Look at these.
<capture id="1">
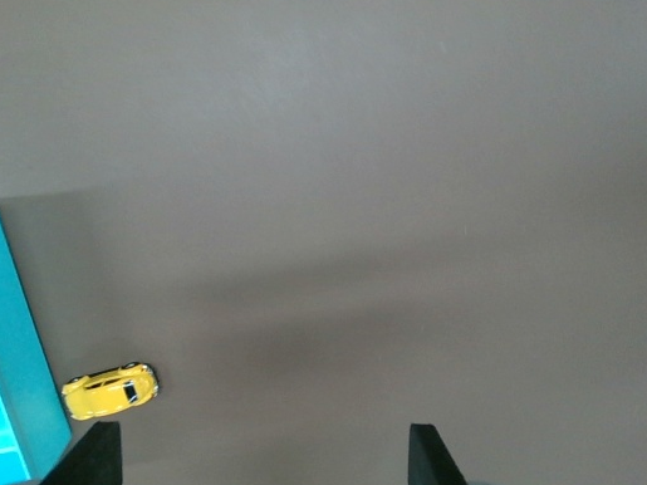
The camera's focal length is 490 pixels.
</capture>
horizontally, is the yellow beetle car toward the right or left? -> Left
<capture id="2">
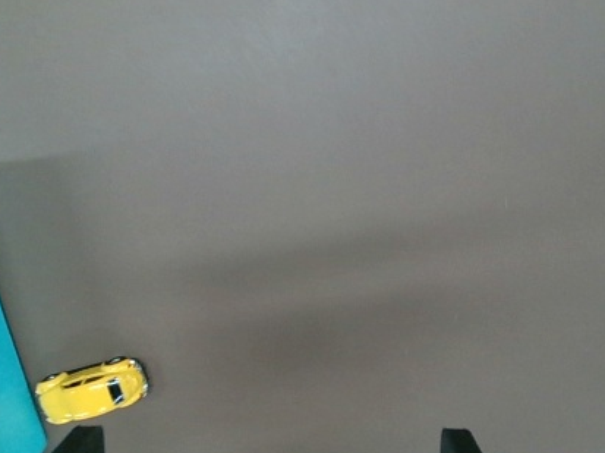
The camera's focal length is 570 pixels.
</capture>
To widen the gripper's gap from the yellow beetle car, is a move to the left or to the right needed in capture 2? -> Right
